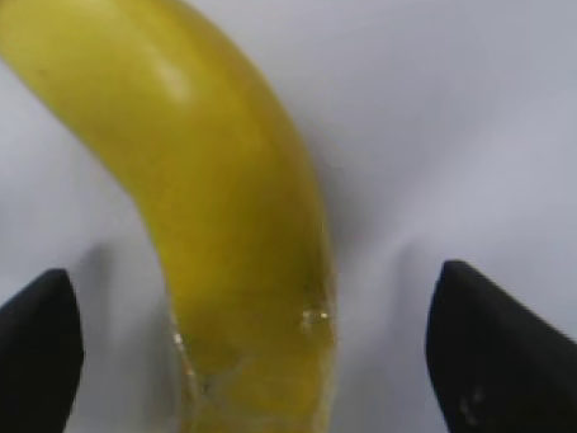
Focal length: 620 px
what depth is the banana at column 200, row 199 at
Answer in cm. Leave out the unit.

10.7

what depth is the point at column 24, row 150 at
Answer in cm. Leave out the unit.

13.2

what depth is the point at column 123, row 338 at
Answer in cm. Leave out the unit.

15.0

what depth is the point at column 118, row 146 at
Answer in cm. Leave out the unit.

10.5

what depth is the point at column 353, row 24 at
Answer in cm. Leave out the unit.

13.0

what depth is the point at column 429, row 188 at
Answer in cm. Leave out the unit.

14.4

